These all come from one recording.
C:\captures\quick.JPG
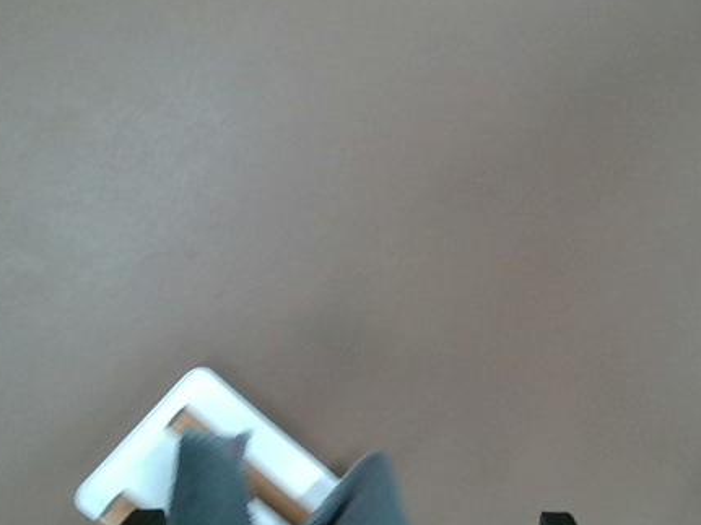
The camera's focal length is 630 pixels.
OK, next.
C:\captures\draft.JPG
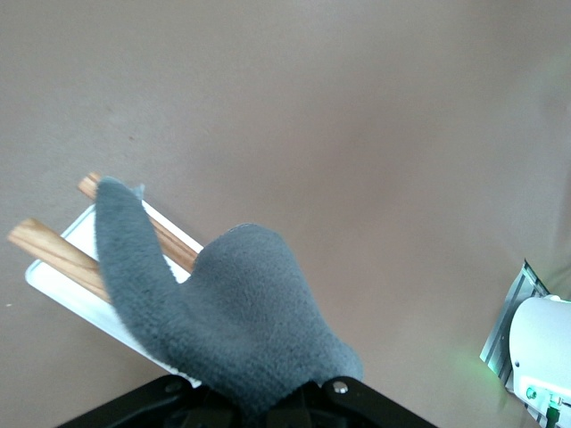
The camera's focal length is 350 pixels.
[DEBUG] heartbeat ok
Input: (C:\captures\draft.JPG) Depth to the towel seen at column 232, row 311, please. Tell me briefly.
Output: 0.128 m.
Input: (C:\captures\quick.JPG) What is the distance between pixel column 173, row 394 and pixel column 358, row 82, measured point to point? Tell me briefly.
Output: It's about 0.248 m.
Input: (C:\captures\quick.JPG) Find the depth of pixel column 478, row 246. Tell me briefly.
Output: Maybe 0.480 m.
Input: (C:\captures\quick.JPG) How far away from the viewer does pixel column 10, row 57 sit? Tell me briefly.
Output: It's about 0.385 m away.
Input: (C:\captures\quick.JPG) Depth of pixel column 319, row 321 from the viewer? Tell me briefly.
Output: It's 0.434 m away.
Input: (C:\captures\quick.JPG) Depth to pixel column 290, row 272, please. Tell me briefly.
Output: Approximately 0.430 m.
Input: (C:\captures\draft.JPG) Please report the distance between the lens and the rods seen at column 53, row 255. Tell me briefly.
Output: Depth: 0.170 m.
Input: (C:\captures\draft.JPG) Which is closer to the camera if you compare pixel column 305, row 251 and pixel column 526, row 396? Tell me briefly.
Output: Pixel column 305, row 251 is closer.
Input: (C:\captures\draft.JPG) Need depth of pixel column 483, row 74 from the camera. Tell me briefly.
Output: It's roughly 0.579 m from the lens.
